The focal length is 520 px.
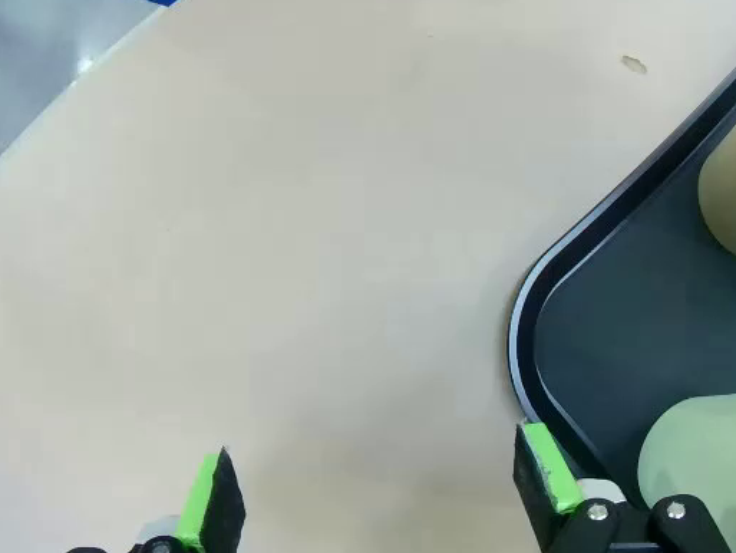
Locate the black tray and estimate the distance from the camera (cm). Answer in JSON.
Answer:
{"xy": [609, 342], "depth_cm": 22.9}

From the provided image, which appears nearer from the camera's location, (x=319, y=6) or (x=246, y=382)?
(x=246, y=382)

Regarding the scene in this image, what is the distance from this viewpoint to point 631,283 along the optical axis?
0.232m

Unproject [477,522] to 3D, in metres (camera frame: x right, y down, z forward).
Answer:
(0.052, 0.119, 0.230)

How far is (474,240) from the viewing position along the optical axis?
0.250m

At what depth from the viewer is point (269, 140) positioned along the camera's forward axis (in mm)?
274

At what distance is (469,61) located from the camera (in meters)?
0.264

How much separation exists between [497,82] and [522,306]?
0.398 ft

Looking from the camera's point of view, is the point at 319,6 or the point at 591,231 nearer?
the point at 591,231

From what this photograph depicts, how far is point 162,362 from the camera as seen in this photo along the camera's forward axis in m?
0.264

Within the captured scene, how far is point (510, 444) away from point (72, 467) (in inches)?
9.80

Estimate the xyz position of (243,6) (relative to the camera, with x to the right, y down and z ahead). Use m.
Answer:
(-0.080, -0.169, 0.292)

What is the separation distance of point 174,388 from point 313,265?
0.330ft

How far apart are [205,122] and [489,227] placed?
0.170 m

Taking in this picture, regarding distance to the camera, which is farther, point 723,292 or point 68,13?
point 68,13

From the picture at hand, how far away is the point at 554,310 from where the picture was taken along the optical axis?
235 millimetres

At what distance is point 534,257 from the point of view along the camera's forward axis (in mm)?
245

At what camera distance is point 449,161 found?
10.13 inches
